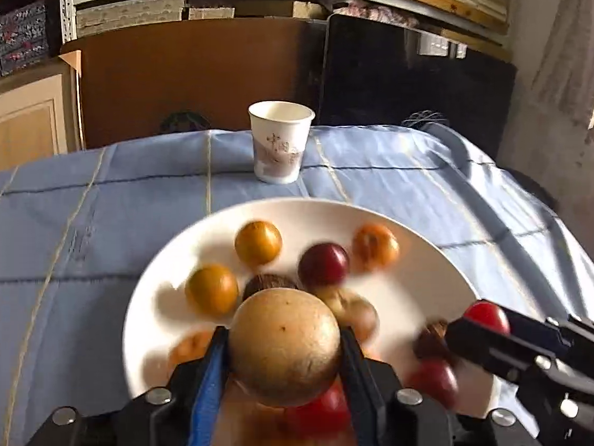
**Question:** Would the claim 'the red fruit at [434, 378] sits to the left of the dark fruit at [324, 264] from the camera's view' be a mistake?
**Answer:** yes

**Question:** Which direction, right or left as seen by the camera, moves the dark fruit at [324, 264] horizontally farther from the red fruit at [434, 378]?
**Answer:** left

